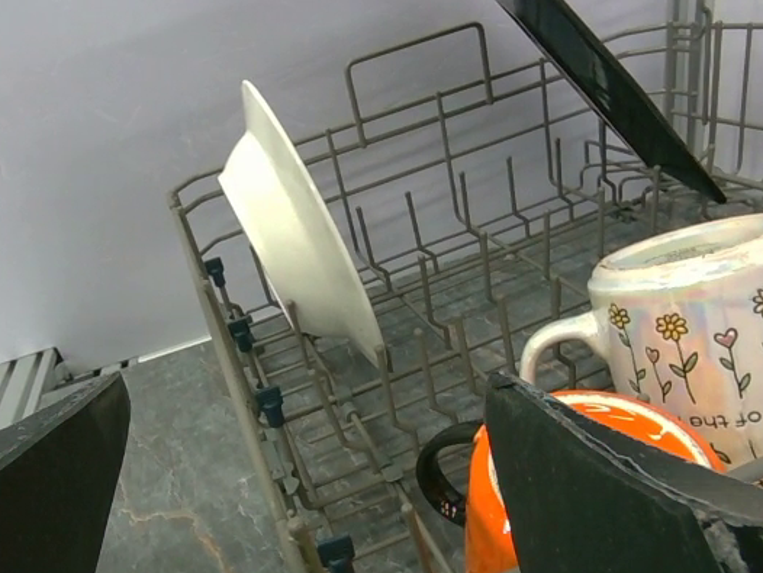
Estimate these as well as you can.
Question: The white plate at x=270, y=189 is the destination. Which way should the patterned mug be pushed: left or right?
Answer: left

Question: Would you say the white plate at x=270, y=189 is closer to the viewer than the patterned mug, or farther from the viewer?
Answer: farther

Question: Which direction on screen, down or up, brings the white plate at x=270, y=189 to the patterned mug?
Answer: down

